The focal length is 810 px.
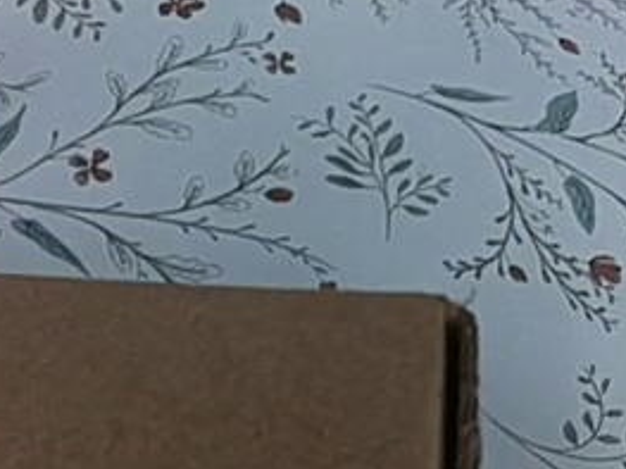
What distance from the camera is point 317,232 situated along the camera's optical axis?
0.781 ft

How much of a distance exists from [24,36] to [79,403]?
226 millimetres

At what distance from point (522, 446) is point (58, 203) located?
14.7 cm

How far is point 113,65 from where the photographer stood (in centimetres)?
26.3

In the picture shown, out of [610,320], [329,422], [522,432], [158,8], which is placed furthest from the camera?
[158,8]

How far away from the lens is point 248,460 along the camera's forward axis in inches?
2.53

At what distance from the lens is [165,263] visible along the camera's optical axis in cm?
22.5

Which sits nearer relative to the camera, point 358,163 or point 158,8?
point 358,163

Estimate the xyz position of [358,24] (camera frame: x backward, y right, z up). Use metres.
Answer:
(-0.291, 0.016, 0.077)

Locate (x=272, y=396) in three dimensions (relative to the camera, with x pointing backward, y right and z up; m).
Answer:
(-0.070, -0.004, -0.014)

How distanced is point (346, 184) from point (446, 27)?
8.9 centimetres

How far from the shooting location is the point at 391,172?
0.833ft

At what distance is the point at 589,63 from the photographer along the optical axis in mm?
299

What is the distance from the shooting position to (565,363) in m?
0.223

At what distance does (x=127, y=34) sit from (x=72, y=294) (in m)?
0.205

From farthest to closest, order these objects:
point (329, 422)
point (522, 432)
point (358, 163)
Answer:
point (358, 163)
point (522, 432)
point (329, 422)

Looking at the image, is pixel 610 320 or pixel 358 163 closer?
pixel 610 320

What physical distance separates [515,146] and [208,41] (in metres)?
0.112

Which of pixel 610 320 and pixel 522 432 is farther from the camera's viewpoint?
pixel 610 320

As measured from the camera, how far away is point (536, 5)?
0.315 m

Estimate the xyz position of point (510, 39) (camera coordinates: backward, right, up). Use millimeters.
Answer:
(-299, 75, 75)

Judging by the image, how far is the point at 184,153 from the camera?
0.247m

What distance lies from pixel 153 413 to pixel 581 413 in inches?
6.82
